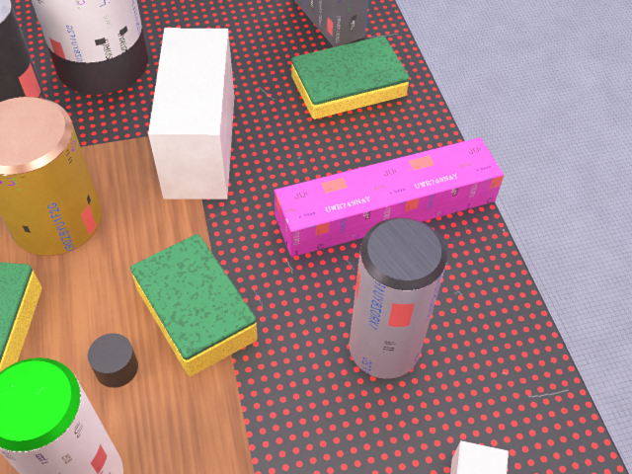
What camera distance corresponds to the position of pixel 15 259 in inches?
24.38

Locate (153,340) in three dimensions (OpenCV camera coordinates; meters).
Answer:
(-0.122, 0.077, 0.581)

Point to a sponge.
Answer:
[350,76]

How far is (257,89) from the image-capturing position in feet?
2.407

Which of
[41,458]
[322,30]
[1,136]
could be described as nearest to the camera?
[41,458]

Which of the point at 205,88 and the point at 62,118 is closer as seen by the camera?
the point at 62,118

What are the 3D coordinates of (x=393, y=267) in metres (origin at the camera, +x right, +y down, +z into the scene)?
(0.046, 0.018, 0.463)

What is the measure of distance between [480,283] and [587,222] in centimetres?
88.4

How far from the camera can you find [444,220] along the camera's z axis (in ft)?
2.133

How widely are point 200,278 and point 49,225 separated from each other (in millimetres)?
123

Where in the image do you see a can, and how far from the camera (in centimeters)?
(44,179), 54.8 centimeters

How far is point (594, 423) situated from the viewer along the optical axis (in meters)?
0.551

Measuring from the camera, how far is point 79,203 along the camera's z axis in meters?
0.593

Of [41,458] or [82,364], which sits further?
[82,364]

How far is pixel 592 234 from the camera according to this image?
140.3 centimetres

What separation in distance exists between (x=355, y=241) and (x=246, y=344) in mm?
129

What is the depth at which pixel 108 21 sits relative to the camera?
0.666 metres

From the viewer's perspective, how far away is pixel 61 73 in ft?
2.358

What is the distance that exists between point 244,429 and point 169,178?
215mm
